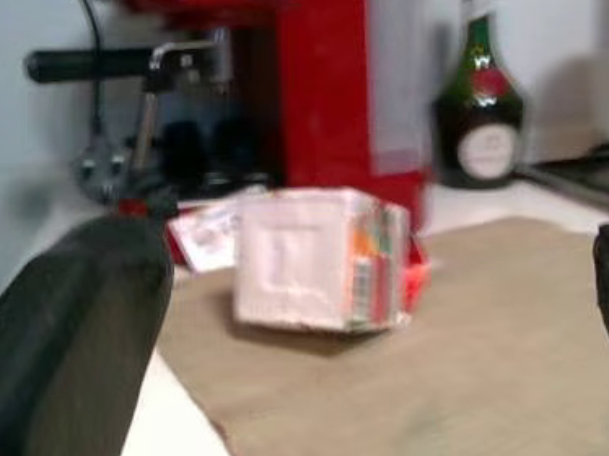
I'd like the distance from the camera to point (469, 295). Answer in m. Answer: 0.395 meters
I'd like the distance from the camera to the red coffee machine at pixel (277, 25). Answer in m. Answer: 0.475 meters
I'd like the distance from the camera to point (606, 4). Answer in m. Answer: 0.603 meters
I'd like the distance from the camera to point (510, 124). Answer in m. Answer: 0.647 meters
